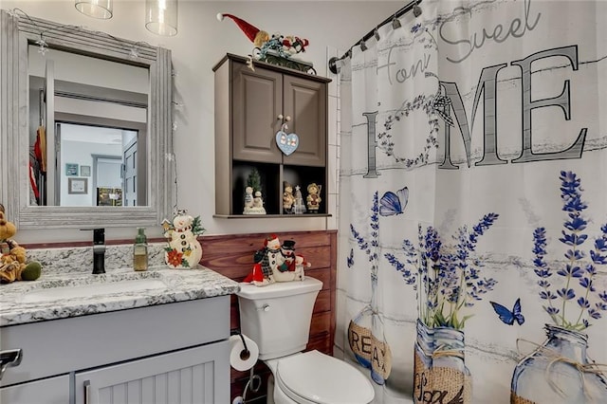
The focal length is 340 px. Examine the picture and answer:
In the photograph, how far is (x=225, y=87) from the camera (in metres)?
1.61

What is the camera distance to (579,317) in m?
0.94

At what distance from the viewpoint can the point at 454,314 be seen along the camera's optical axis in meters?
1.23

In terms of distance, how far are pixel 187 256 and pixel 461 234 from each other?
1120 millimetres

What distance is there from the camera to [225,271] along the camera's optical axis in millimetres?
1730

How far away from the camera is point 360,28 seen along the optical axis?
226cm

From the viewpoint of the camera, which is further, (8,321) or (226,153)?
(226,153)

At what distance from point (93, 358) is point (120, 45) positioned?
4.13 feet

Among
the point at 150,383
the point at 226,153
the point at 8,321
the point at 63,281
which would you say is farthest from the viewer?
the point at 226,153

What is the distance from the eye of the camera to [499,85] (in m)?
1.09

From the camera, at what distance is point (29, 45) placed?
1.33 metres

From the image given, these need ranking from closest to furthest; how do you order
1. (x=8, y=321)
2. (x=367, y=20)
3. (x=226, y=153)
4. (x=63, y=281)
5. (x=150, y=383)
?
(x=8, y=321) < (x=150, y=383) < (x=63, y=281) < (x=226, y=153) < (x=367, y=20)

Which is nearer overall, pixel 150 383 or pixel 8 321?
pixel 8 321

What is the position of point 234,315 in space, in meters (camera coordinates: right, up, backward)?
(-0.35, -0.58, -1.75)

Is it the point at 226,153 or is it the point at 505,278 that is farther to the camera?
the point at 226,153

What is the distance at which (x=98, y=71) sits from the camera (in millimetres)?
1463

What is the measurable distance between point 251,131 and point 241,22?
0.53 meters

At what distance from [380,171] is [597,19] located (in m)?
0.84

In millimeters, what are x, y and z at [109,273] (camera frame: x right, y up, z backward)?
(-790, -292, -1380)

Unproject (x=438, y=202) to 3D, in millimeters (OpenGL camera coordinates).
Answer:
(509, -2, -1276)

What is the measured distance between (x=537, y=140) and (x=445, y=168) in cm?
31

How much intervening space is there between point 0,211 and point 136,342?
741 millimetres

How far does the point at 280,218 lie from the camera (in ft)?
6.32
